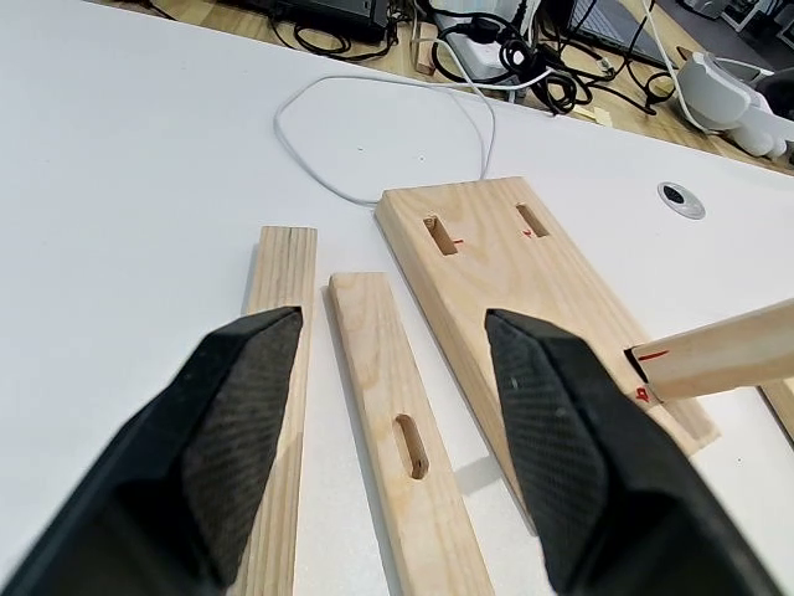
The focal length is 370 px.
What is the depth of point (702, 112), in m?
0.546
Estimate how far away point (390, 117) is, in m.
0.349
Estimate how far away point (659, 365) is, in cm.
22.2
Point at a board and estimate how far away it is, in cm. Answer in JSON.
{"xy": [431, 534], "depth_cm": 16.5}
